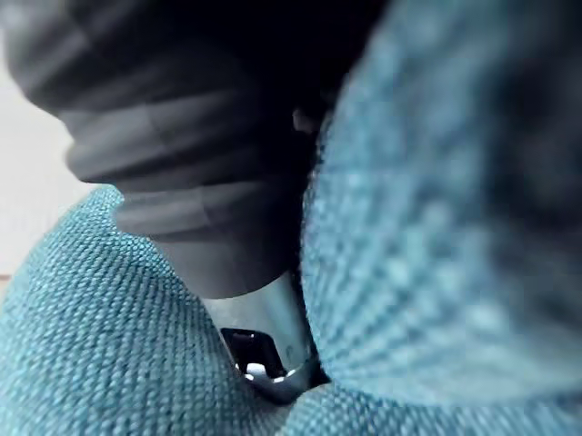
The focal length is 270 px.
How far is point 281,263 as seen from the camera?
0.07 metres

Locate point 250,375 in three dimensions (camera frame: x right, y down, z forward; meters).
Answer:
(-0.009, 0.040, 0.075)

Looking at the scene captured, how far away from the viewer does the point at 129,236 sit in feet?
0.27

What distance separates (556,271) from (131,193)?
7.5 centimetres

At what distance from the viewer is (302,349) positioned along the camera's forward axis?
7.5cm

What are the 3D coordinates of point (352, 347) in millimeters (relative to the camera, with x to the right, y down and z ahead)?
(15, 26, 61)

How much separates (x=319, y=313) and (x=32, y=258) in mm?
86

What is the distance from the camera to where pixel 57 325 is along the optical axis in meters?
0.07

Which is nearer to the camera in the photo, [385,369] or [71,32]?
[71,32]

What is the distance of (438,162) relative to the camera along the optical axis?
3.9cm

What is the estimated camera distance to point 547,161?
1.37 inches

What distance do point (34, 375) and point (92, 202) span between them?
53 millimetres

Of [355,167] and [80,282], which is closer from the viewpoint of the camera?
[355,167]

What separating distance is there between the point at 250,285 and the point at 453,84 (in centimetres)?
5.5

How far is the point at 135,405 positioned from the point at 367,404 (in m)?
0.05

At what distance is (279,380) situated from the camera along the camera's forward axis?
0.08 metres

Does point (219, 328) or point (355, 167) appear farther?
point (219, 328)

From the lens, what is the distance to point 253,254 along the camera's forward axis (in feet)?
0.21

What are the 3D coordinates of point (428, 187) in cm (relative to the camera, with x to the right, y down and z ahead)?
(2.2, -0.6, 4.1)

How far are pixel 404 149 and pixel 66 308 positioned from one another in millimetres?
84

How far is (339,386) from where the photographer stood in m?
0.07
